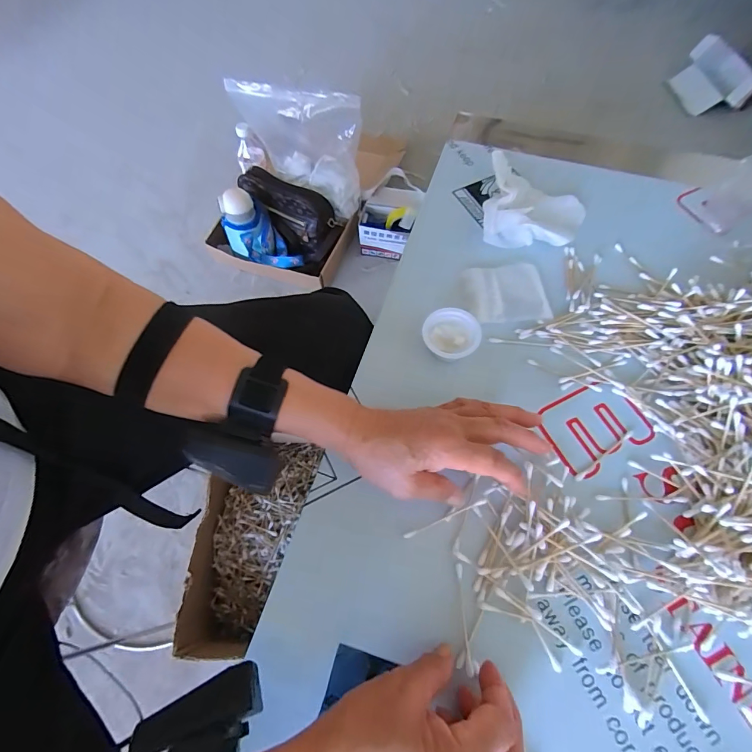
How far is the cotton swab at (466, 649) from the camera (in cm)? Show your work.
Endpoints: (455, 564), (468, 676)
True span ≈ 8.6 cm
Apparent span = sqrt((468 - 455)^2 + (676 - 564)^2) = 113 px
Focal length ≈ 380 px
Depth = focal length * true span / apparent span = 380 * 8.6 / 113 = 28.9 cm
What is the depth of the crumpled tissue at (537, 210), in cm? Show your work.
Endpoints: (482, 208), (584, 208)
True span ≈ 11.9 cm
Apparent span = 584 - 482 = 102 px
Depth = focal length * true span / apparent span = 380 * 11.9 / 102 = 44.3 cm
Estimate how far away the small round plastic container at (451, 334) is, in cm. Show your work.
Endpoints: (421, 334), (482, 334)
True span ≈ 5.9 cm
Apparent span = 482 - 421 = 61 px
Depth = focal length * true span / apparent span = 380 * 5.9 / 61 = 36.8 cm
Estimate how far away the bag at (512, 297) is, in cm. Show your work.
Endpoints: (463, 294), (546, 294)
True span ≈ 8.8 cm
Apparent span = 546 - 463 = 83 px
Depth = focal length * true span / apparent span = 380 * 8.8 / 83 = 40.3 cm
